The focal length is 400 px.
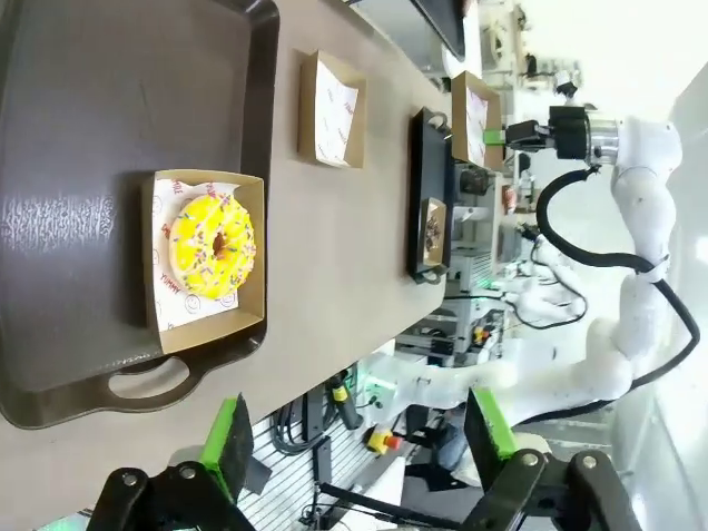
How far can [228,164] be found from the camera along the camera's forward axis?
0.383 m

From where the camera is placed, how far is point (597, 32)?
3.412 m

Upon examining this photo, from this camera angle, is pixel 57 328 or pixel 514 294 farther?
pixel 514 294

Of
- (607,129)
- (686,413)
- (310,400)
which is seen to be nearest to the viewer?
(607,129)

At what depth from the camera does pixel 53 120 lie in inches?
8.59

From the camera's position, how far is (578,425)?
11.614 feet

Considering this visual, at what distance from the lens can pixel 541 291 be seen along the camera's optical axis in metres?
2.370

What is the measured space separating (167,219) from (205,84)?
0.466 feet

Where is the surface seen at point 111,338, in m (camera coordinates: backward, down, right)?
(-0.280, 0.058, -0.195)

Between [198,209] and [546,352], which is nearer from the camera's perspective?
[198,209]

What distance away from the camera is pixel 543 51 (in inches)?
151.50

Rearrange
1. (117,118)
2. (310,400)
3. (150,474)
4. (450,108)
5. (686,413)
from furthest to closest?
(686,413) → (450,108) → (310,400) → (150,474) → (117,118)

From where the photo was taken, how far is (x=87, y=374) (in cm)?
26.0

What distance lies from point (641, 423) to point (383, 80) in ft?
12.968

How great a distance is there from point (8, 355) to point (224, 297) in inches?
8.60

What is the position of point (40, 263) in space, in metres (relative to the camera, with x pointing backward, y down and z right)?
(-0.223, -0.002, -0.221)

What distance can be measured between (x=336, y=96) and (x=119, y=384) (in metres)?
0.466

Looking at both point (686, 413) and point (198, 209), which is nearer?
point (198, 209)

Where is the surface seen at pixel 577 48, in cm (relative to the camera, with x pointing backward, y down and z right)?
(-360.8, -246.9, 252.8)

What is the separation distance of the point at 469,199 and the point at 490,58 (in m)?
1.984

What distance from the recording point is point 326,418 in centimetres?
89.4

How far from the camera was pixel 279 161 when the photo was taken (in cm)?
46.1

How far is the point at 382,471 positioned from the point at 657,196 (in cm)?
108.9
